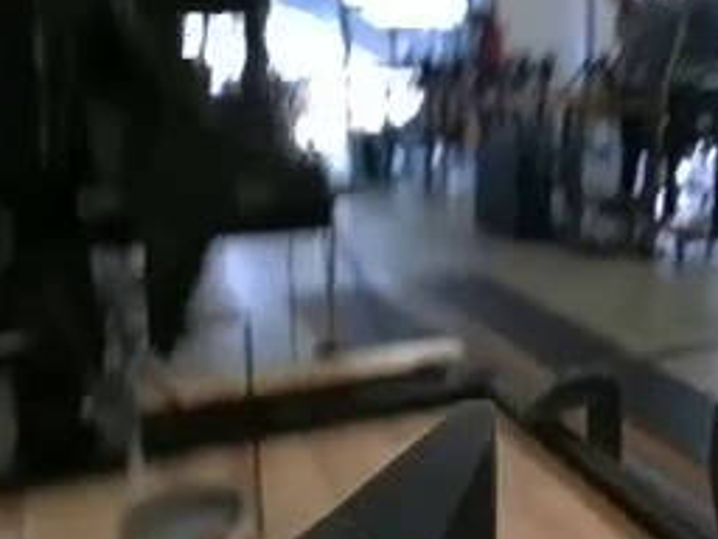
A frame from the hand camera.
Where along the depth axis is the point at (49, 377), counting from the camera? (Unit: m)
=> 0.76m
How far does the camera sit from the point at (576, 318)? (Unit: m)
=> 3.82m
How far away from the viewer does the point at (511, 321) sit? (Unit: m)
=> 3.78m
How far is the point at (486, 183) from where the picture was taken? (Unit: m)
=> 5.12m
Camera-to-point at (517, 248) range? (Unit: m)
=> 4.75m
